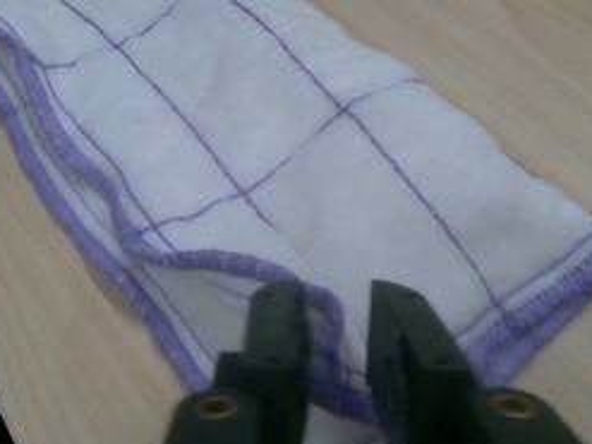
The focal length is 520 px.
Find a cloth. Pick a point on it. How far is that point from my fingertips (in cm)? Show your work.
Where the fingertips would meet: pixel (325, 328), depth ≈ 11.2 cm
Cloth: pixel (248, 157), depth ≈ 18.0 cm
Ahead = object depth - fingertip depth = 18.0 - 11.2 = 6.8 cm
Right of the fingertips ≈ -2.1 cm
Down from the fingertips ≈ -5.4 cm
Total distance = sqrt(ahead^2 + right^2 + down^2) = sqrt(6.8^2 + (-2.1)^2 + (-5.4)^2) = 8.9 cm
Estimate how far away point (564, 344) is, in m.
0.154
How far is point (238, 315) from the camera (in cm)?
14.3
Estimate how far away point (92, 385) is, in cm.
15.1
